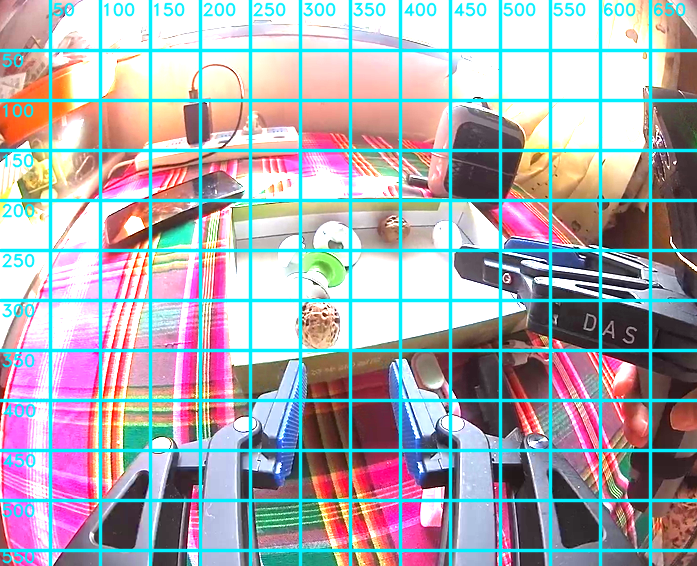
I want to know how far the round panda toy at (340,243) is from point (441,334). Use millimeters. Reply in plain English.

108 millimeters

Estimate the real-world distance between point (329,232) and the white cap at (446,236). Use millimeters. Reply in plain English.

~107 millimeters

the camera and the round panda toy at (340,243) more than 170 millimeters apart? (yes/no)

Yes

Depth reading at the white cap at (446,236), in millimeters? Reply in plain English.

Roughly 254 millimeters.

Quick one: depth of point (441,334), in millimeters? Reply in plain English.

Its depth is about 163 millimeters.

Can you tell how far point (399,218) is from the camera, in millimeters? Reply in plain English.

Close to 256 millimeters.

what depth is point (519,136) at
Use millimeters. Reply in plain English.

Estimated at 277 millimeters.

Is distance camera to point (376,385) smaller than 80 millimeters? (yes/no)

No

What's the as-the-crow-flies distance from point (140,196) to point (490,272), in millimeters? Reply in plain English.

~380 millimeters

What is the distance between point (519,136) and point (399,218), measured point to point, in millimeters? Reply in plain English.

About 205 millimeters apart.

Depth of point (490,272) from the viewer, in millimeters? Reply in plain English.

Maybe 126 millimeters.

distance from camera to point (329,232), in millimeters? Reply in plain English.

Somewhere near 227 millimeters.

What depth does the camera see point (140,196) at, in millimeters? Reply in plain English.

285 millimeters from the camera.

